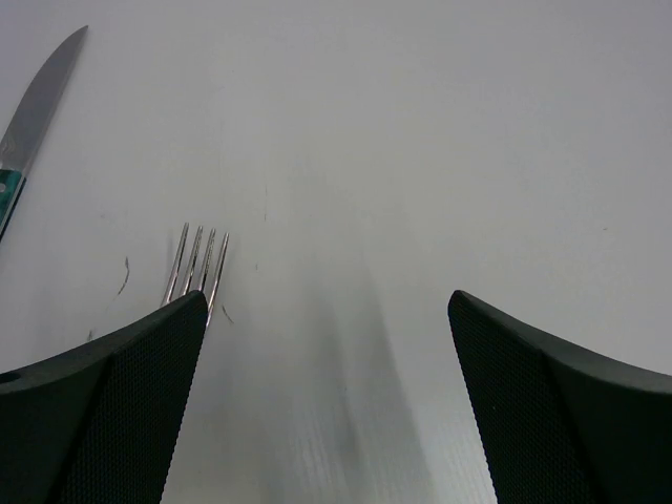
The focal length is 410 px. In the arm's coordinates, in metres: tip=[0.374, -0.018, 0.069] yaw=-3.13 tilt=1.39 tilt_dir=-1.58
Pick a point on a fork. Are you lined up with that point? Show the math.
Fork: at (187, 280)
Where the gripper would land if lowered vertically: (314, 349)
Gap right in the image ≈ -0.064 m
Gap up in the image ≈ 0.032 m
Image right, in the arm's axes = (cos(yaw), sin(yaw)) = (cos(-3.13), sin(-3.13)) = (-1.000, -0.012)
Image up, in the arm's axes = (-sin(yaw), cos(yaw)) = (0.012, -1.000)
Move = gap right × image right + gap up × image up = -0.064 × (-1.000, -0.012) + 0.032 × (0.012, -1.000) = (0.064, -0.031) m
Target = tip + move = (0.374, -0.018) + (0.064, -0.031) = (0.438, -0.049) m
Distance to move = √(0.064² + (-0.031)²) = 0.071 m
Lined up (within 0.02 m)? 0.071 ≥ 0.02, so no
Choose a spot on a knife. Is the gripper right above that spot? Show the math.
Knife: at (19, 146)
Where the gripper would land if lowered vertically: (314, 349)
Gap right in the image ≈ -0.166 m
Gap up in the image ≈ 0.106 m
Image right, in the arm's axes = (cos(yaw), sin(yaw)) = (cos(-3.13), sin(-3.13)) = (-1.000, -0.012)
Image up, in the arm's axes = (-sin(yaw), cos(yaw)) = (0.012, -1.000)
Move = gap right × image right + gap up × image up = -0.166 × (-1.000, -0.012) + 0.106 × (0.012, -1.000) = (0.167, -0.104) m
Target = tip + move = (0.374, -0.018) + (0.167, -0.104) = (0.541, -0.122) m
Distance to move = √(0.167² + (-0.104)²) = 0.197 m
Lined up (within 0.02 m)? 0.197 ≥ 0.02, so no
